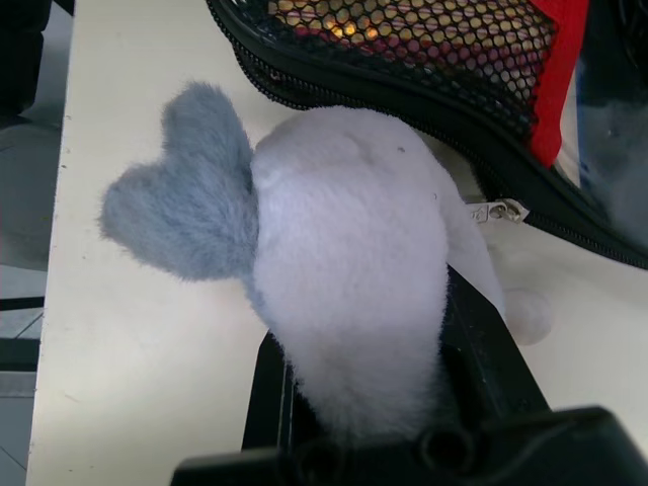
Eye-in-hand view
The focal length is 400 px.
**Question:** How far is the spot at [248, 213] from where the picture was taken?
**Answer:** 6 cm.

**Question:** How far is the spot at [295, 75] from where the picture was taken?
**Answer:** 12 cm.

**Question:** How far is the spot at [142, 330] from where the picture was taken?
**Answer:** 15 cm.

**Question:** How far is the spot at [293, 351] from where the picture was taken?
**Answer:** 6 cm.

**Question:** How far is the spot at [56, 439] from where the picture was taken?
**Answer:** 16 cm.

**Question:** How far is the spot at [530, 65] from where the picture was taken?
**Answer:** 13 cm.

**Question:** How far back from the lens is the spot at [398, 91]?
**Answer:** 12 cm.

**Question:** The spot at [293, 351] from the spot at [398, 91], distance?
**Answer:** 9 cm.

